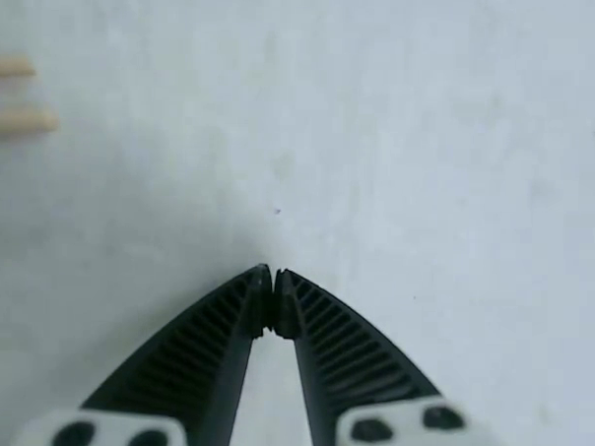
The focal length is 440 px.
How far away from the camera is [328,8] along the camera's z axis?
15.0 centimetres

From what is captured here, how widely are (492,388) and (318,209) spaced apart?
0.371ft

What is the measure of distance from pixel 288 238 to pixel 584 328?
0.500 ft

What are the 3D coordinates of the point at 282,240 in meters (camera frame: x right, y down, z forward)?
(-0.005, 0.006, 0.154)

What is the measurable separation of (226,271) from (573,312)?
161mm

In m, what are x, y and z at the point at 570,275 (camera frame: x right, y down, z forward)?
(0.123, 0.023, 0.198)

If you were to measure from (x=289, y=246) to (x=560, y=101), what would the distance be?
0.13 m

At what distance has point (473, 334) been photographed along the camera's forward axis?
184 millimetres

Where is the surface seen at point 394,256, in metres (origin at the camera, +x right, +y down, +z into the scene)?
(0.037, 0.013, 0.168)

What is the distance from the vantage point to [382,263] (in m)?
0.17

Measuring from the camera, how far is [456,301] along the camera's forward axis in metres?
0.18

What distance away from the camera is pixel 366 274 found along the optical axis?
164 mm

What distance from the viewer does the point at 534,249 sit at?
18.9 cm

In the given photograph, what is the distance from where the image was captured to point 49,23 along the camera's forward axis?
0.13 meters

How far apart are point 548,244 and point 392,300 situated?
0.08m

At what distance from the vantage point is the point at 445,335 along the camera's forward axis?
0.588 feet

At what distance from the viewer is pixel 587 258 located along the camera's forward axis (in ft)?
0.65

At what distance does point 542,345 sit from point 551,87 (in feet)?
0.37
